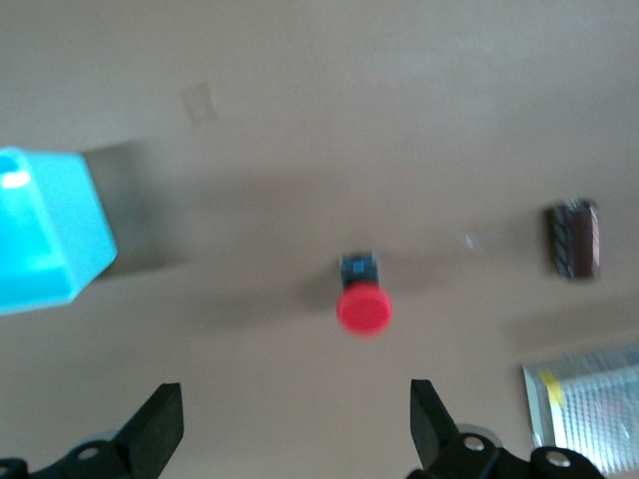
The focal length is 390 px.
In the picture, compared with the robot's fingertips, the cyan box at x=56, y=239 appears higher.
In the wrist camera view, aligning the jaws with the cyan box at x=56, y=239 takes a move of 7 inches left and 2 inches up.
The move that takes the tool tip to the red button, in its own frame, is 2 inches right, 0 inches up and 4 inches forward.
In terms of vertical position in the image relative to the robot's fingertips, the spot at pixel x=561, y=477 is further down.
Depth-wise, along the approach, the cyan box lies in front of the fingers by 4 inches.
